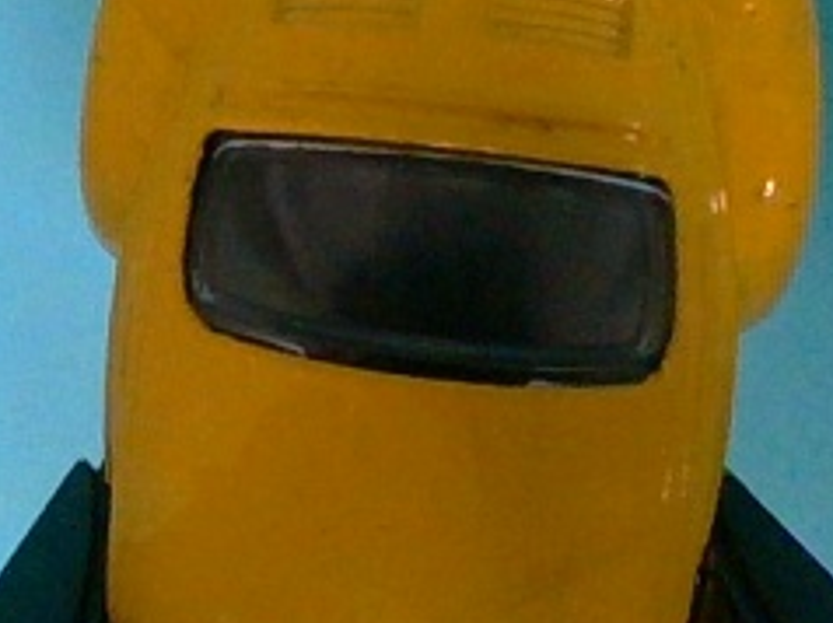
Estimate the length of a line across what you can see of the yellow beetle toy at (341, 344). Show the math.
Physical size ≈ 3.5 cm
Endpoints: (110, 344), (736, 344)
Size in the image = 736 - 110 = 626 px
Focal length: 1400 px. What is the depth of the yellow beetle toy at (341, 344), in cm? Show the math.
Distance from the camera = focal length · physical size / size in the image = 1400 · 3.5 / 626 = 7.8 cm
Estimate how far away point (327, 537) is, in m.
0.076
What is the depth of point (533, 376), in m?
0.074
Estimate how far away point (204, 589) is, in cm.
7.8
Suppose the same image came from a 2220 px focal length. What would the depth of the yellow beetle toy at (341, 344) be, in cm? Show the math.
Distance from the camera = focal length · physical size / size in the image = 2220 · 3.5 / 626 = 12.4 cm
